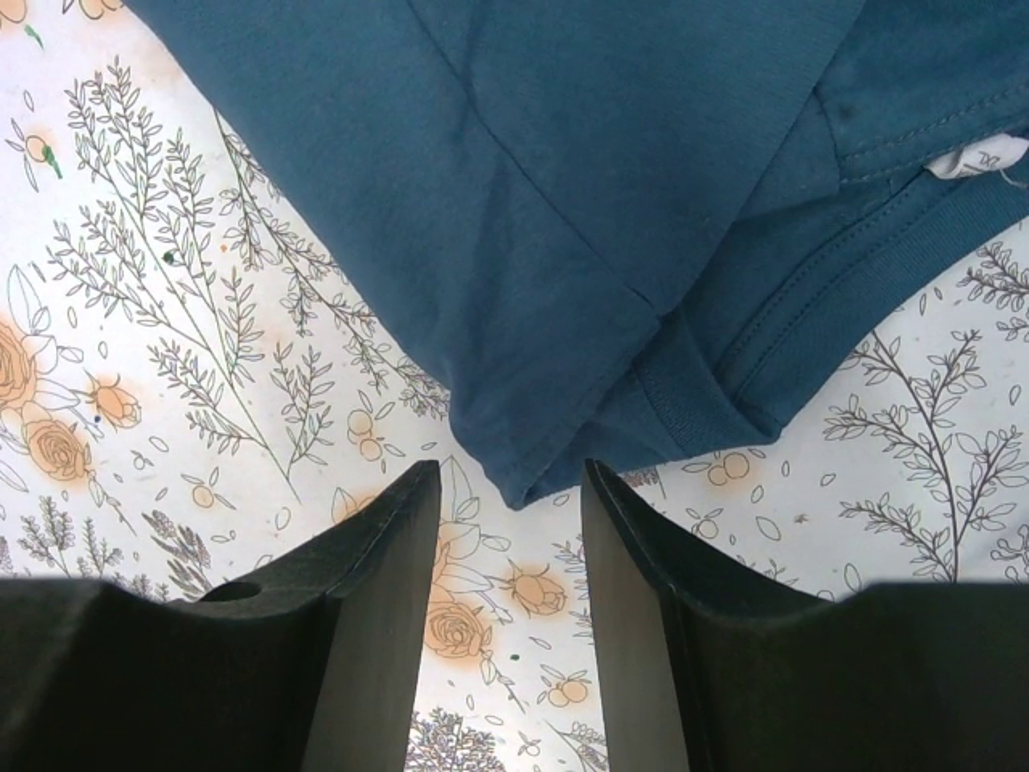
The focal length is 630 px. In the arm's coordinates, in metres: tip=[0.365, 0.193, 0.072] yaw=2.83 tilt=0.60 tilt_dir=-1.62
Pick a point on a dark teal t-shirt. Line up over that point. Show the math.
Dark teal t-shirt: pixel (627, 217)
Spot straight below the gripper: (534, 418)
Offset right in the picture ~ 0.025 m
Offset up in the picture ~ 0.057 m
Picture right, in the arm's axes = (cos(yaw), sin(yaw)) = (cos(2.83), sin(2.83)) = (-0.952, 0.307)
Picture up, in the arm's axes = (-sin(yaw), cos(yaw)) = (-0.307, -0.952)
Move = offset right * picture right + offset up * picture up = 0.025 * (-0.952, 0.307) + 0.057 * (-0.307, -0.952) = (-0.041, -0.047) m
New position = tip + move = (0.365, 0.193) + (-0.041, -0.047) = (0.324, 0.146) m
Distance to move = sqrt((-0.041)**2 + (-0.047)**2) = 0.062 m
Already lined up (within 0.02 m)? 0.062 >= 0.02, so no
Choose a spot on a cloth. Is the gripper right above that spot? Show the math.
Cloth: pixel (169, 513)
Spot straight below the gripper: (534, 418)
Offset right in the picture ~ -0.150 m
Offset up in the picture ~ -0.057 m
Picture right, in the arm's axes = (cos(yaw), sin(yaw)) = (cos(2.83), sin(2.83)) = (-0.952, 0.307)
Picture up, in the arm's axes = (-sin(yaw), cos(yaw)) = (-0.307, -0.952)
Move = offset right * picture right + offset up * picture up = -0.150 * (-0.952, 0.307) + (-0.057) * (-0.307, -0.952) = (0.160, 0.008) m
New position = tip + move = (0.365, 0.193) + (0.160, 0.008) = (0.525, 0.201) m
Distance to move = sqrt(0.160**2 + 0.008**2) = 0.160 m
Lined up (within 0.02 m)? 0.160 >= 0.02, so no
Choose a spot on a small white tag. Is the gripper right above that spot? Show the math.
Small white tag: pixel (1002, 151)
Spot straight below the gripper: (534, 418)
Offset right in the picture ~ 0.110 m
Offset up in the picture ~ 0.072 m
Picture right, in the arm's axes = (cos(yaw), sin(yaw)) = (cos(2.83), sin(2.83)) = (-0.952, 0.307)
Picture up, in the arm's axes = (-sin(yaw), cos(yaw)) = (-0.307, -0.952)
Move = offset right * picture right + offset up * picture up = 0.110 * (-0.952, 0.307) + 0.072 * (-0.307, -0.952) = (-0.127, -0.035) m
New position = tip + move = (0.365, 0.193) + (-0.127, -0.035) = (0.238, 0.158) m
Distance to move = sqrt((-0.127)**2 + (-0.035)**2) = 0.132 m
Lined up (within 0.02 m)? 0.132 >= 0.02, so no
